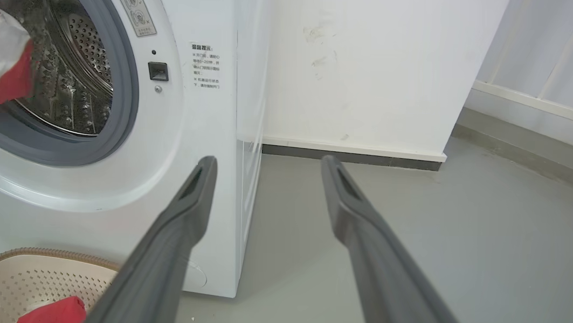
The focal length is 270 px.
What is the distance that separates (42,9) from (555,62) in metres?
1.84

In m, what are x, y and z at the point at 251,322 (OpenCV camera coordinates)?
(-0.071, 0.324, 0.547)

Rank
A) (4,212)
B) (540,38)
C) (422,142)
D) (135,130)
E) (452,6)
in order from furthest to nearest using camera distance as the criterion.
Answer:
(540,38) → (422,142) → (452,6) → (4,212) → (135,130)

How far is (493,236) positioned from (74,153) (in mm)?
1045

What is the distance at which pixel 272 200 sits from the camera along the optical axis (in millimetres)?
853

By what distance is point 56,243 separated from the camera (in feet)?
1.59

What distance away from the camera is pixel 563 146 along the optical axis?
1.25m

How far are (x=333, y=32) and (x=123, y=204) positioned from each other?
0.74 meters

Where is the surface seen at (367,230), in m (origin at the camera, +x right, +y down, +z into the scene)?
(0.023, 0.020, 0.081)

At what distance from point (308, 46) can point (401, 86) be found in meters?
0.34

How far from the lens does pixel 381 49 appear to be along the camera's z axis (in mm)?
845

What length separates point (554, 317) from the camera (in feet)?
2.02

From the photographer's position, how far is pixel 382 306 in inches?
2.60

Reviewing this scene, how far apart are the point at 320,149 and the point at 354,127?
14.7 cm

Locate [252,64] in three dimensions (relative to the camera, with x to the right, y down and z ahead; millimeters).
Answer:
(-54, -156, 416)

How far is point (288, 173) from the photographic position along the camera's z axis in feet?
3.21

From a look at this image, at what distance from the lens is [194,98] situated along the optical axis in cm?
30.6

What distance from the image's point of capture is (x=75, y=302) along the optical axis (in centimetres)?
44.6

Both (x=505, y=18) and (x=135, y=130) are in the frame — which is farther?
(x=505, y=18)

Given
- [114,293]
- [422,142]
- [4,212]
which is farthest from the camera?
[422,142]

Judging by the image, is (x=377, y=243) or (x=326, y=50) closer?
(x=377, y=243)

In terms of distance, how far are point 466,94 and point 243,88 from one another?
878 mm

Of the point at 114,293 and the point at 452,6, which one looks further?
the point at 452,6
